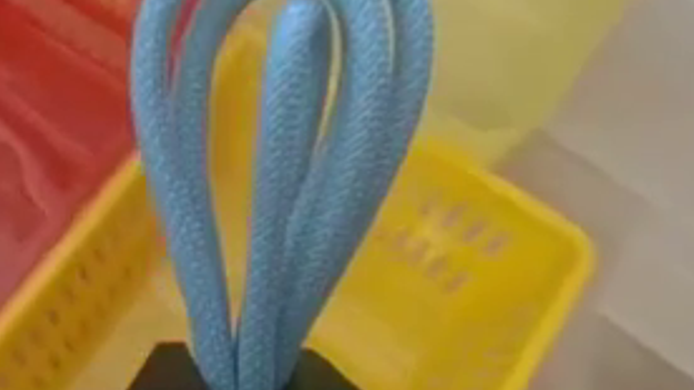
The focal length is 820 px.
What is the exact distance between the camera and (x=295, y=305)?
0.097 m

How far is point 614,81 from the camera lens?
33.6cm

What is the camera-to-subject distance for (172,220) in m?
0.095

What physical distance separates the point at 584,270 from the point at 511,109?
0.157 feet

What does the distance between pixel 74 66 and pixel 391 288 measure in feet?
0.435

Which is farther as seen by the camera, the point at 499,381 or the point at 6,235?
the point at 6,235

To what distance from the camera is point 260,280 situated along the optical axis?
9.6 cm

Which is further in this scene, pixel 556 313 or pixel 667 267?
pixel 667 267

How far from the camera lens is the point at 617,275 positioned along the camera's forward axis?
0.302 metres

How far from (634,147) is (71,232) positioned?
0.211 m

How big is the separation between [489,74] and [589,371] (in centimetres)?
10.3

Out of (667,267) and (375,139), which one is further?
(667,267)

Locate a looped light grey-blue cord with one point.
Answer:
(272, 91)

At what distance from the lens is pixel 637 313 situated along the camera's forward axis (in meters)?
0.298

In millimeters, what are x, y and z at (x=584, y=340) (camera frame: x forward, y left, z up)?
(288, -76, -49)

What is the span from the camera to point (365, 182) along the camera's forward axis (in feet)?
0.308

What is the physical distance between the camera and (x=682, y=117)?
33.7 cm

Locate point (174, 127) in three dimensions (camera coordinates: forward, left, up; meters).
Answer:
(0.093, 0.020, 0.008)
